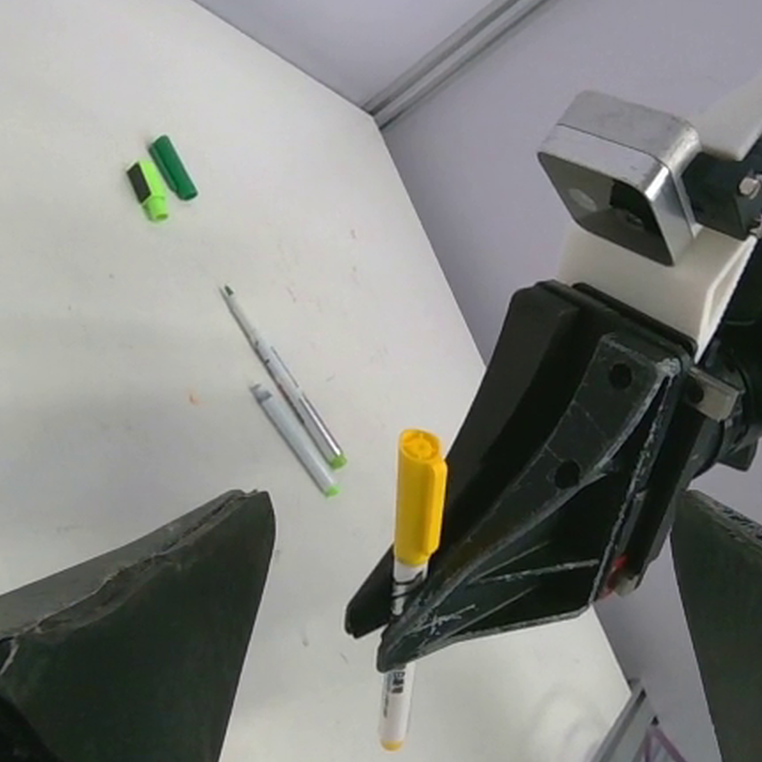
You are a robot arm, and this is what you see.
<question>The small yellow pen cap is how far from the camera? Round it.</question>
<answer>~7 inches.</answer>
